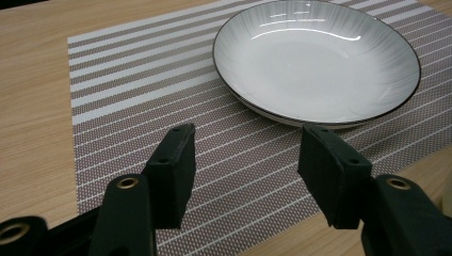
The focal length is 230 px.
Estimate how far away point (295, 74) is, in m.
0.23
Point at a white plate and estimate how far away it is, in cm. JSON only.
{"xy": [316, 64], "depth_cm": 23.6}
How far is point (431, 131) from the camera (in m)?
0.19
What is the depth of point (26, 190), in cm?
17.1
